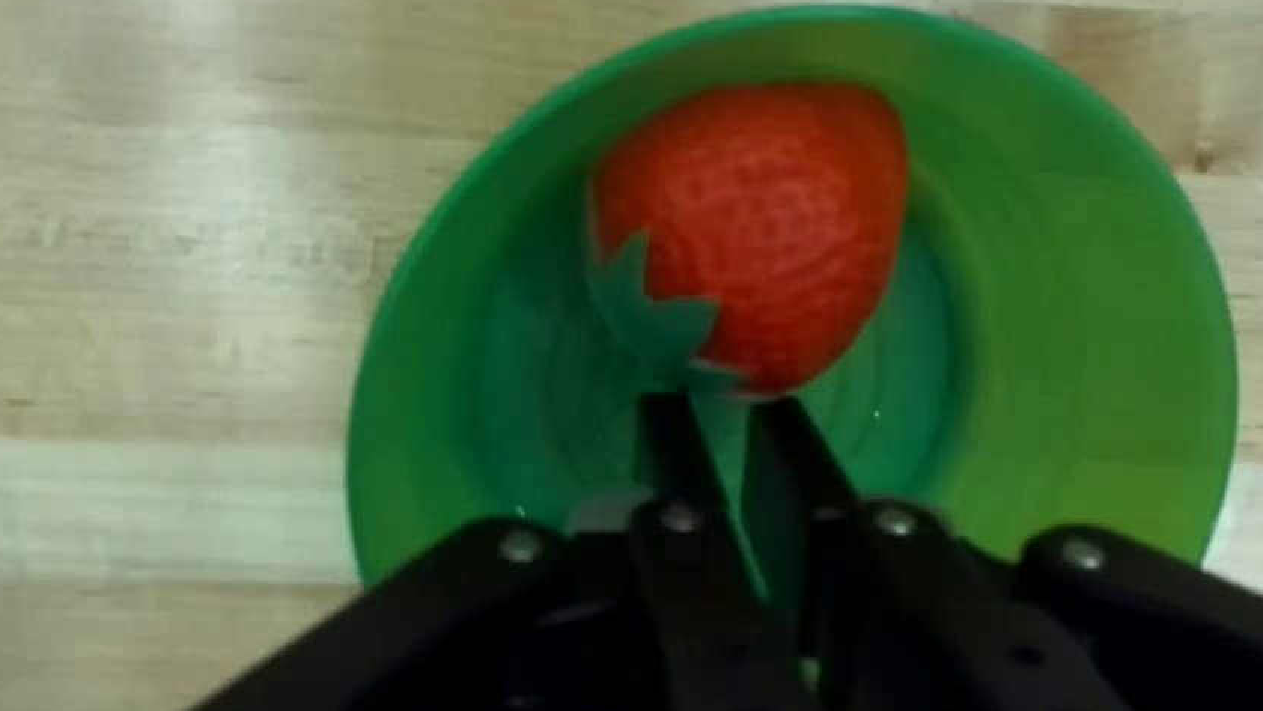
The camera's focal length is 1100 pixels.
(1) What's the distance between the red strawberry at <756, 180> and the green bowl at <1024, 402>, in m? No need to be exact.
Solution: Just about 0.07 meters.
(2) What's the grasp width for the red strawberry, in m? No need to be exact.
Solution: I'd put it at 0.04 meters.
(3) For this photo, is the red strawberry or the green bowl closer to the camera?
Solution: It looks like the red strawberry is nearer.
